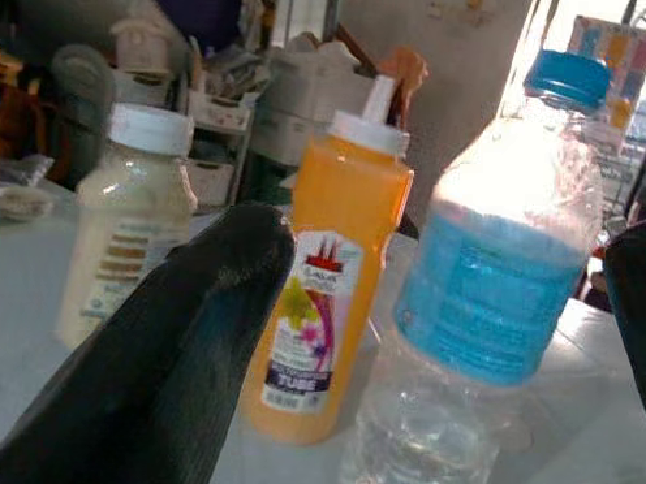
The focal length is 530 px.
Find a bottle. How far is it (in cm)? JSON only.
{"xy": [352, 180], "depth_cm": 22.5}
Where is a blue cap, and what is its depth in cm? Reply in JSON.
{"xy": [569, 76], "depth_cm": 17.9}
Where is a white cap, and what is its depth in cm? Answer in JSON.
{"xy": [153, 129], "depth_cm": 24.8}
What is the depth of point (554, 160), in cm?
18.3
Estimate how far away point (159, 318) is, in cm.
6.3
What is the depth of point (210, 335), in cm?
6.8
